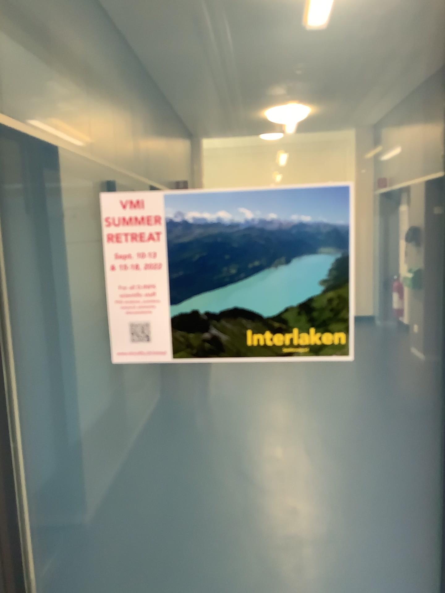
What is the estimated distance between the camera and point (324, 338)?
2.68 feet

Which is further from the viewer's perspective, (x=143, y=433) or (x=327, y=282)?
(x=143, y=433)

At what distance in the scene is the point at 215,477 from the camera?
322 centimetres

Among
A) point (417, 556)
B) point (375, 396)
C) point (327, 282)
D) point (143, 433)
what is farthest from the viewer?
point (375, 396)

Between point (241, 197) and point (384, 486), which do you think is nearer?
point (241, 197)

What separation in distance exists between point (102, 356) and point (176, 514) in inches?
40.5

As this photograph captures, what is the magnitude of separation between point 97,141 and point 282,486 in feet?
8.12

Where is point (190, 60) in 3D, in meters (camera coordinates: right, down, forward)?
(-0.28, -2.03, 4.33)

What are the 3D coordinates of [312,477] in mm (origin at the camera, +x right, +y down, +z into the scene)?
(592, 1214, 3176)

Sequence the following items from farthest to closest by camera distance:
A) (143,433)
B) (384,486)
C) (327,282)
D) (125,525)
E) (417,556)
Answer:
1. (143,433)
2. (384,486)
3. (125,525)
4. (417,556)
5. (327,282)

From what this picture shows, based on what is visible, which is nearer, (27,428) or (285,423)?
(27,428)

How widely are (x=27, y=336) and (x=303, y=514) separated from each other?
184 centimetres

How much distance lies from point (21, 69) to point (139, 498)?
2426 mm

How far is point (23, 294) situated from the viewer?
265 cm

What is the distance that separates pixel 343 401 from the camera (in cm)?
448

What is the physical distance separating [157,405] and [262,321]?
3.87 meters

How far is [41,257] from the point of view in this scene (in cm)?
259

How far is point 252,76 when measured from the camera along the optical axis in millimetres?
4875

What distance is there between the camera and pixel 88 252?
3016 mm

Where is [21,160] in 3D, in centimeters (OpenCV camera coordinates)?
(-103, -67, 252)

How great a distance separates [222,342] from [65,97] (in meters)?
2.25

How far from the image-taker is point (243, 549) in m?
2.50

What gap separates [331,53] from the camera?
432cm
